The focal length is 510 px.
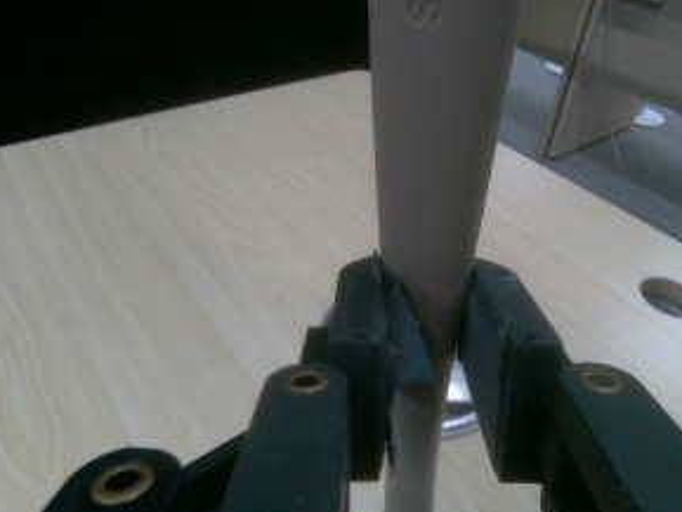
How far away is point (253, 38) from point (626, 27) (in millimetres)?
1442

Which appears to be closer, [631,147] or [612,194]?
[612,194]

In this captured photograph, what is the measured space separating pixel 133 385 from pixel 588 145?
2239mm

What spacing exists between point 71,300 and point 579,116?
79.24 inches

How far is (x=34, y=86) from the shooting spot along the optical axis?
616mm

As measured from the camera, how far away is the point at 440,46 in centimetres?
6.8

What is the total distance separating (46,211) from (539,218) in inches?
18.55

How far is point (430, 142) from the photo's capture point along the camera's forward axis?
76mm

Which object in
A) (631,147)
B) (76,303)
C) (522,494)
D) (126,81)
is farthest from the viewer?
(631,147)

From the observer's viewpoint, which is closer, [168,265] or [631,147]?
[168,265]

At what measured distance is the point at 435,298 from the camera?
0.092m

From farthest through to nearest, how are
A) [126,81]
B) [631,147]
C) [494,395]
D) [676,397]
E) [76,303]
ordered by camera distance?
[631,147]
[126,81]
[76,303]
[676,397]
[494,395]

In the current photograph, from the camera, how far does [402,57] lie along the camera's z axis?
71 mm

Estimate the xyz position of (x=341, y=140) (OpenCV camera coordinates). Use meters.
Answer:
(0.001, -0.137, 0.613)

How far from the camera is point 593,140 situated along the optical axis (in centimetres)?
211.4

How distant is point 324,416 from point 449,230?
1.48 inches

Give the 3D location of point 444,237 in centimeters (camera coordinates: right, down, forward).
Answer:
(1.7, -0.3, 8.5)

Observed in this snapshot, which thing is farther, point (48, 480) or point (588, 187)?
point (588, 187)

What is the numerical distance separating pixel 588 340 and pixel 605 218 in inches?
7.22

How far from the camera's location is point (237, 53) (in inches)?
28.76

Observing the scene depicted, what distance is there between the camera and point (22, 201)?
0.498 meters

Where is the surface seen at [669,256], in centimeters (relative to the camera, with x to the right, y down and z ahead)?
(31.3, 0.0, 46.8)

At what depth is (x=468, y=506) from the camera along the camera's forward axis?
0.288 meters
